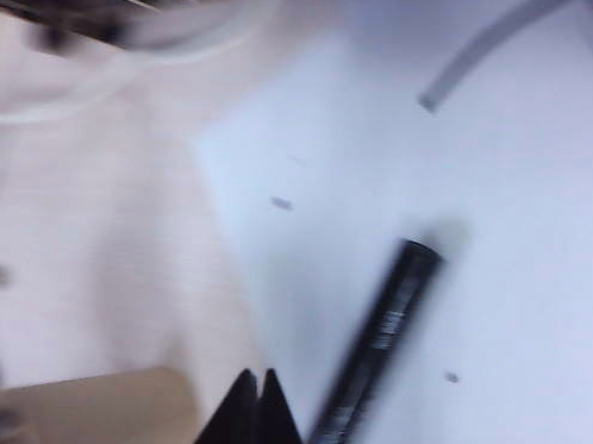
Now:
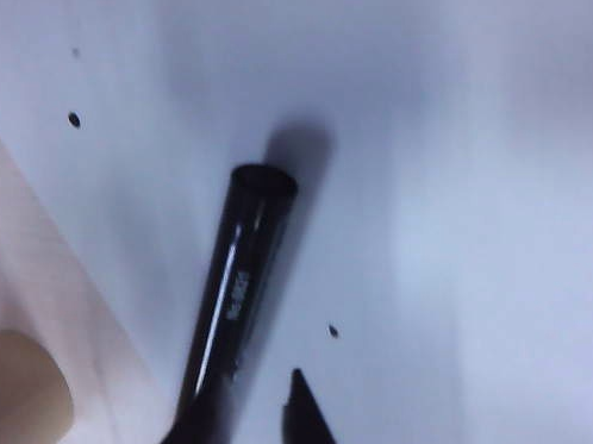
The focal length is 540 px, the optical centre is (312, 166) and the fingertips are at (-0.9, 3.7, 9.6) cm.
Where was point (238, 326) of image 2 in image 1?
[384, 355]
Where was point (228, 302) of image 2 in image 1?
[378, 334]
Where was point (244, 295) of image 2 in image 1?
[394, 330]
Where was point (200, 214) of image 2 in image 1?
[357, 281]
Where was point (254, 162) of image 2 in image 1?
[412, 240]
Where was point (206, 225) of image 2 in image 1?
[361, 290]
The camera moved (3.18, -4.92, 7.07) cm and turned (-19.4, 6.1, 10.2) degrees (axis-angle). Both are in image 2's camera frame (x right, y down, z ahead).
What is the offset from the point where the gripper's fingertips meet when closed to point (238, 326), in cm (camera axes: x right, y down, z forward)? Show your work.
Match in image 1: (384, 355)
Lens distortion: small
Corrected for the turn = (384, 355) rotated by (19.4, -6.1, -10.2) degrees = (338, 155)
Parallax in y = 155 − 326 = -171 px
Pixels from centre = 155 − 166 = -11 px
Depth = (focal length × move down − pixels from centre × move ahead) ÷ parallax = (540 × (-4.92) − (-11) × 7.07) ÷ (-171) = (-2656.8 − (-77.77)) ÷ (-171) = -2579.03 ÷ (-171) = 15.1 cm
Right of the camera = (x − centre x) × depth ÷ focal length = (238 − 312) × 15.1 ÷ 540 = -2.1 cm
Down from the camera = (y − centre y) × depth ÷ focal length = (326 − 166) × 15.1 ÷ 540 = 4.5 cm
From the fingertips = (right, down, depth) − fingertips = (-2.1, 4.5, 15.1) − (-0.9, 3.7, 9.6) = (-1.2, 0.8, 5.5) cm
Between the fingers? no
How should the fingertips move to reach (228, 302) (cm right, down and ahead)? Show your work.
Match in image 1: (378, 334)
Lens distortion: small
Corrected for the turn = (378, 334) rotated by (19.4, -6.1, -10.2) degrees = (330, 138)
Parallax in y = 138 − 302 = -164 px
Pixels from centre = 138 − 166 = -28 px
Depth = (focal length × move down − pixels from centre × move ahead) ÷ parallax = (540 × (-4.92) − (-28) × 7.07) ÷ (-164) = (-2656.8 − (-197.96)) ÷ (-164) = -2458.84 ÷ (-164) = 15.0 cm
Right of the camera = (x − centre x) × depth ÷ focal length = (228 − 312) × 15.0 ÷ 540 = -2.3 cm
Down from the camera = (y − centre y) × depth ÷ focal length = (302 − 166) × 15.0 ÷ 540 = 3.8 cm
From the fingertips = (right, down, depth) − fingertips = (-2.3, 3.8, 15.0) − (-0.9, 3.7, 9.6) = (-1.4, 0.1, 5.4) cm
Between the fingers? no
